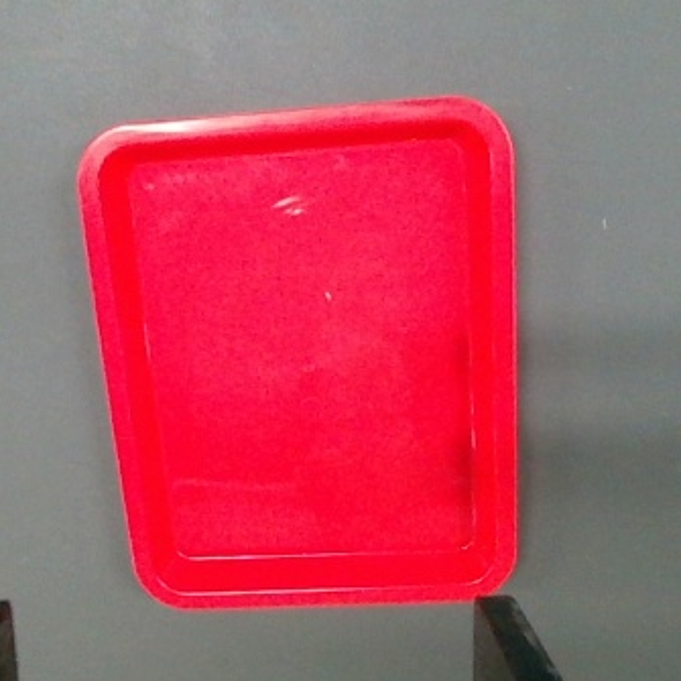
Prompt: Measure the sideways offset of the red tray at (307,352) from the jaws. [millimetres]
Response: Close to 17 millimetres to the right.

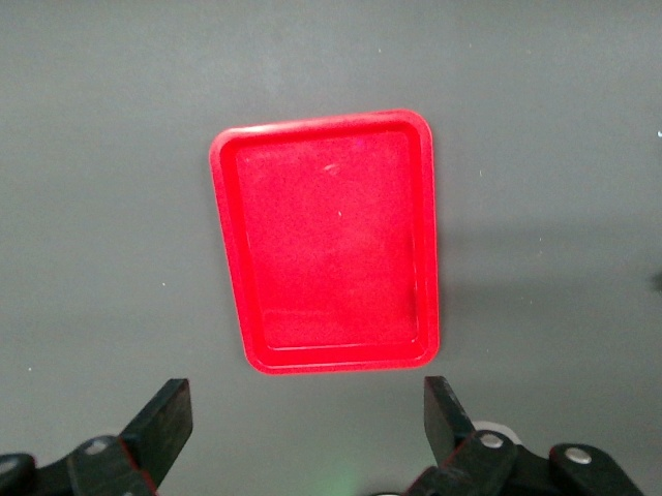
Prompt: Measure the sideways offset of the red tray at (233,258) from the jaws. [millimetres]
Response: Close to 123 millimetres to the left.

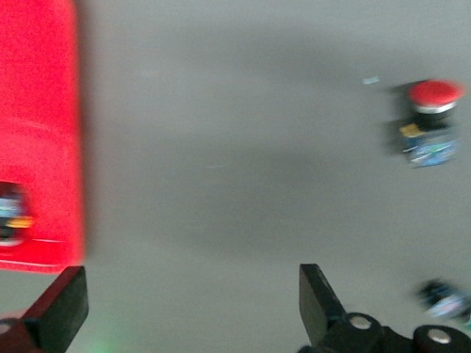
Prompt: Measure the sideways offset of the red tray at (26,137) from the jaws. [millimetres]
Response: Close to 182 millimetres to the left.

